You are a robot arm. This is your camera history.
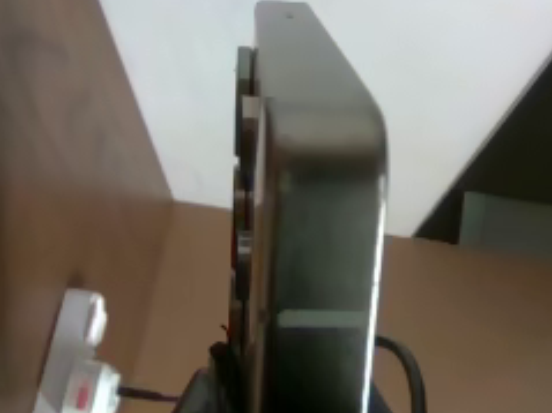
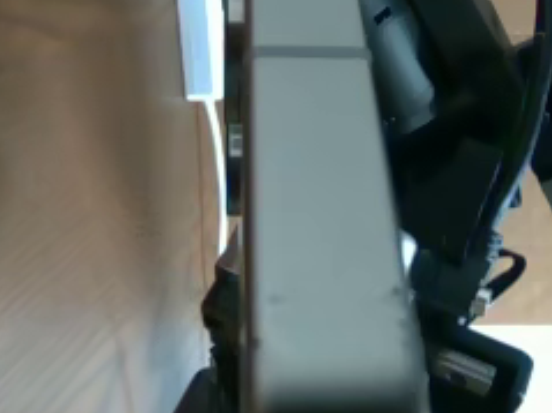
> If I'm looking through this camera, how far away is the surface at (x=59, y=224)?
367 mm
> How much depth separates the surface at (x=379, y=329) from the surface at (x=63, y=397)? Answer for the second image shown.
314 mm
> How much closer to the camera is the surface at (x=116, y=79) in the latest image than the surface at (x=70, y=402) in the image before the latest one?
172 mm
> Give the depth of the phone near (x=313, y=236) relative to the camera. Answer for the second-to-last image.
68 mm
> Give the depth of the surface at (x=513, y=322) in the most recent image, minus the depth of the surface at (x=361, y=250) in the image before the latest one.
970 mm
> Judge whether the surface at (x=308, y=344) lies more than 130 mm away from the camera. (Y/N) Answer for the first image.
N
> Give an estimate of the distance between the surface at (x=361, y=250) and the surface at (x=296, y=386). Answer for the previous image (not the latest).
14 mm
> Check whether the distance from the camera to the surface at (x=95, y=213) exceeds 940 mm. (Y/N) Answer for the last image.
N
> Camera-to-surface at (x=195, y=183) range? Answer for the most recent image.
613 mm
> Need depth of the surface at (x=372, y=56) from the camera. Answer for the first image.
602 mm
